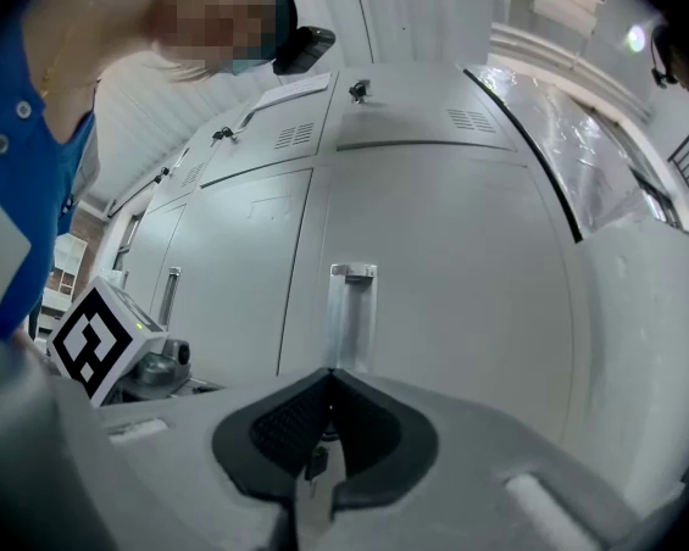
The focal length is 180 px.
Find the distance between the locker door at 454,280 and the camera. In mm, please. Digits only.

151

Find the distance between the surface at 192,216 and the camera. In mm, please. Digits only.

268

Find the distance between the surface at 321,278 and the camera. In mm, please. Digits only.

176

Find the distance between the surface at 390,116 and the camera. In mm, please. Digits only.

232

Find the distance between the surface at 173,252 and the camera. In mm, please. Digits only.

251

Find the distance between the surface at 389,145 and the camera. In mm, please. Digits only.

215

